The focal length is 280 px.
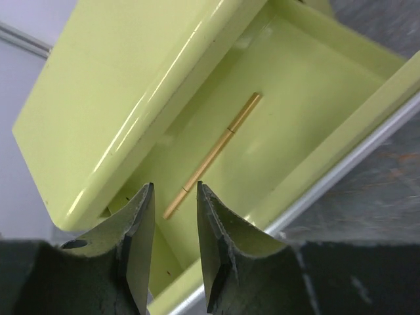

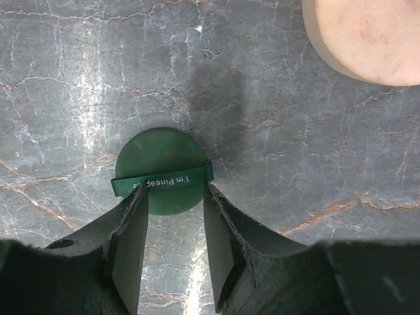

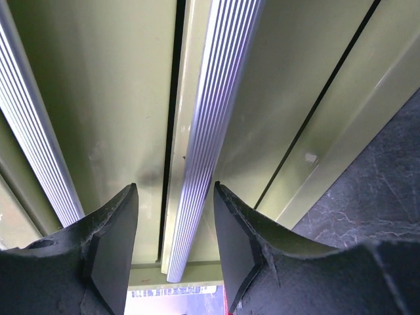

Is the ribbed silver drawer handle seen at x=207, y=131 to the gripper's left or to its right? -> Right.
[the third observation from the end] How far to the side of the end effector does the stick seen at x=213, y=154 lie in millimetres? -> Right: 35 mm.
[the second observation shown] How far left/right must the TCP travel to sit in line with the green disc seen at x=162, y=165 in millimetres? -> Left: 6 mm.
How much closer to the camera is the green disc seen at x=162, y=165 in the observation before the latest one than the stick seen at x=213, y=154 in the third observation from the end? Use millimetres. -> 120 mm.
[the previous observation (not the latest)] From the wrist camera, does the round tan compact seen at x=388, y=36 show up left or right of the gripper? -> Right.
